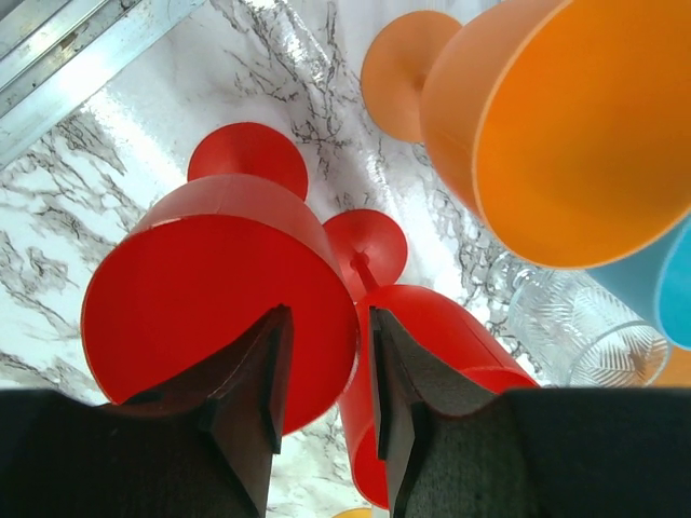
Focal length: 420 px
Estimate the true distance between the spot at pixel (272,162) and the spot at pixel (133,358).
165 millimetres.

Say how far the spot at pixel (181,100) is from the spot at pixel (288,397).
186 millimetres.

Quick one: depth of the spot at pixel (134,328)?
130 millimetres.

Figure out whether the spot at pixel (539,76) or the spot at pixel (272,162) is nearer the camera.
The spot at pixel (539,76).

